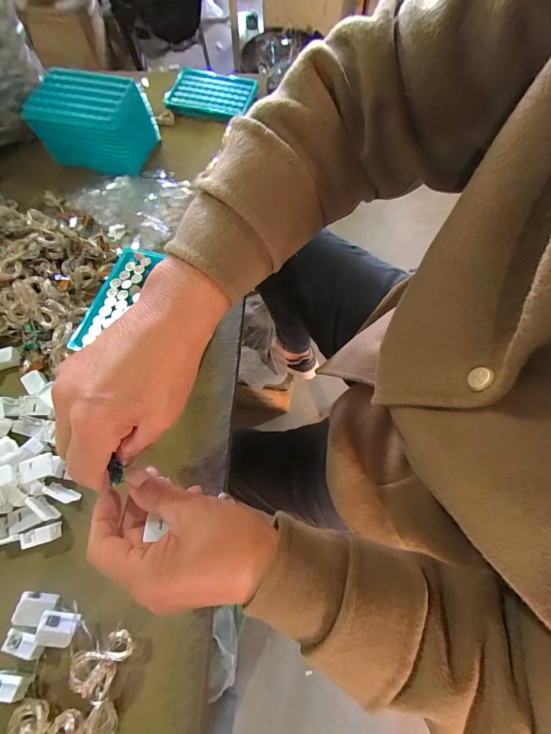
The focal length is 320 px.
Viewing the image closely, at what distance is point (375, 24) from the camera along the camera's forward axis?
7.54 inches

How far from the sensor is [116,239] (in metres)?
0.408

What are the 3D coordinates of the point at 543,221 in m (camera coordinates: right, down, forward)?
(0.134, -0.073, 0.161)

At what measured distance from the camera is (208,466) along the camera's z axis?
304 mm

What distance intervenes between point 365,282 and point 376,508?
319 millimetres

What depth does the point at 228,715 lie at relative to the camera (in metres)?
0.658

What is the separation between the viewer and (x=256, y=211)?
19.9 cm

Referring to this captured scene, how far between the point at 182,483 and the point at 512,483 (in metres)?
0.253

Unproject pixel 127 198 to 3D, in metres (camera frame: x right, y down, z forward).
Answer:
(-0.196, -0.223, 0.424)

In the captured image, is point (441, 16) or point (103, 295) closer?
point (441, 16)

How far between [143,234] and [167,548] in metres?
0.362

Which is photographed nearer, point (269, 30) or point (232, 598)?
point (232, 598)

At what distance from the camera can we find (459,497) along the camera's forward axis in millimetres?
181

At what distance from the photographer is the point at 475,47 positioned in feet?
0.543

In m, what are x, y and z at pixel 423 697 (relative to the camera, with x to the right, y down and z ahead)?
(0.086, 0.191, 0.186)

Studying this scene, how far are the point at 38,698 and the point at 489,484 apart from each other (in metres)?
0.346

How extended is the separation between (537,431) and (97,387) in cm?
24.0

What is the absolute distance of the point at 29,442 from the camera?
0.984 ft

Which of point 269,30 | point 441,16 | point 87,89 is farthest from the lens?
point 269,30

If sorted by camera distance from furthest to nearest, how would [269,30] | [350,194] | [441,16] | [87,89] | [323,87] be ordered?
[269,30] > [87,89] > [350,194] > [323,87] > [441,16]

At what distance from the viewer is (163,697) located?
0.777 feet

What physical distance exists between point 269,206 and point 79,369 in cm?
14.9

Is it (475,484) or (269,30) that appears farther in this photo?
(269,30)
